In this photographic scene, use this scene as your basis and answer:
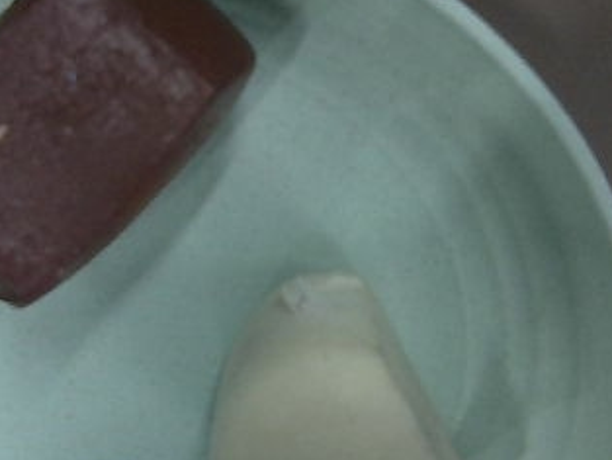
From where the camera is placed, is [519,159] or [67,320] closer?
[519,159]

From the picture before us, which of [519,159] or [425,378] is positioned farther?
[425,378]

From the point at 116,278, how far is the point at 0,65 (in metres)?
0.07

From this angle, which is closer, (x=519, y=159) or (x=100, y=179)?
(x=100, y=179)

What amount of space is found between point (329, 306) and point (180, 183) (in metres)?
0.04

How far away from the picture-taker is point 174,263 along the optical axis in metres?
0.19

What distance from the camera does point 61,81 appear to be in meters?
0.13

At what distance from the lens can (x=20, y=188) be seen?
13.7 cm

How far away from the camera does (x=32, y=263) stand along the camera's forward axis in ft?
0.47

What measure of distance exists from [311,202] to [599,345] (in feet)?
0.20

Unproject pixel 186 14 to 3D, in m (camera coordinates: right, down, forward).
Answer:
(-0.018, -0.032, 0.135)

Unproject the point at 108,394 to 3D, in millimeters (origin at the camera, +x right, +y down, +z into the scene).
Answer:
(-43, 35, 199)

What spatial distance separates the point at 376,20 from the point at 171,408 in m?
0.10

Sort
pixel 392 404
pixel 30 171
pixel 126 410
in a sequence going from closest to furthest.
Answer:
pixel 30 171, pixel 392 404, pixel 126 410

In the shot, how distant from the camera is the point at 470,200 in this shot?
177 millimetres

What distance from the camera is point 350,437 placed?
15.9 centimetres

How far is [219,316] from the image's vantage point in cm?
19.1

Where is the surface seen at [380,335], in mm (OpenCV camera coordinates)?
(14, 19, 167)

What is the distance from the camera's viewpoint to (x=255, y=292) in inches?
7.42

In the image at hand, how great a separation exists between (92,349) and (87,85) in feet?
0.26

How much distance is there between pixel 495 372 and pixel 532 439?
0.01 metres

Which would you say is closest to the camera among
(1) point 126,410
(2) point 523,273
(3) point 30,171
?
(3) point 30,171

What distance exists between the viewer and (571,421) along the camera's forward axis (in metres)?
0.18
